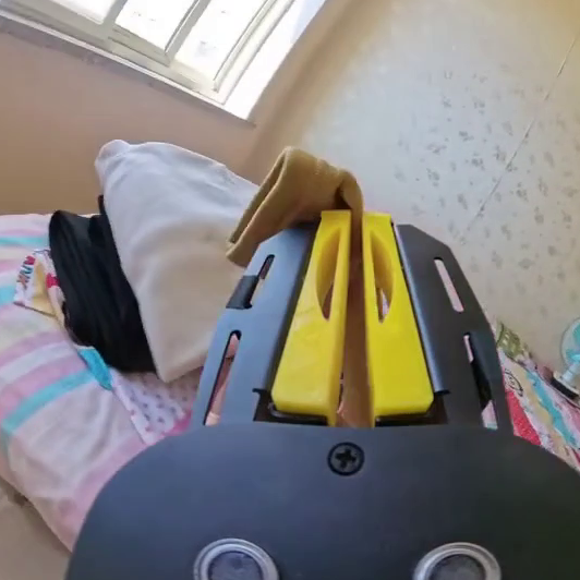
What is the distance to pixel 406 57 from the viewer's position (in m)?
1.56

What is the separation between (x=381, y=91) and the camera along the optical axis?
5.595 ft

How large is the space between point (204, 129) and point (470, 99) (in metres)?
1.70

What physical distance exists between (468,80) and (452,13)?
54.5cm

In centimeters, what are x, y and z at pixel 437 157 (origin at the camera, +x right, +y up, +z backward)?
(93.7, 83.7, -169.1)

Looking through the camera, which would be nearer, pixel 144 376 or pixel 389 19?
pixel 144 376

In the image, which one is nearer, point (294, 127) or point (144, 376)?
point (144, 376)

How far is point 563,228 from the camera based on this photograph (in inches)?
57.70

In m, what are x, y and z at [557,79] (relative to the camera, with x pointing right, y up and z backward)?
(1.743, 1.342, -1.170)

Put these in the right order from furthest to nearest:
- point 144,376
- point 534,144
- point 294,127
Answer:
point 294,127, point 534,144, point 144,376

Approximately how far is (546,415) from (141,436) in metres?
1.53

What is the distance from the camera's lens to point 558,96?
121.1 cm

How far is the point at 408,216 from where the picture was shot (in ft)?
6.02

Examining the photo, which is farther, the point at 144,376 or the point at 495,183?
the point at 495,183

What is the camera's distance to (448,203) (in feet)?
5.72

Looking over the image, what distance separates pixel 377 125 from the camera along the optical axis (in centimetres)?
178.4

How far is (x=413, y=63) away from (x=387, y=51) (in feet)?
0.69

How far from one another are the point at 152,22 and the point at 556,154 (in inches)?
97.55

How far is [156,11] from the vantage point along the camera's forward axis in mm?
972

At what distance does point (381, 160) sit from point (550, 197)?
119.8 cm

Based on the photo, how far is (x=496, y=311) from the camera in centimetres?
178.5

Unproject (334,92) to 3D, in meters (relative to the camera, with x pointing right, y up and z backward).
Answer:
(0.257, 1.355, -1.824)

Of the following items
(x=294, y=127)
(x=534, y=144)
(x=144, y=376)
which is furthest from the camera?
(x=294, y=127)
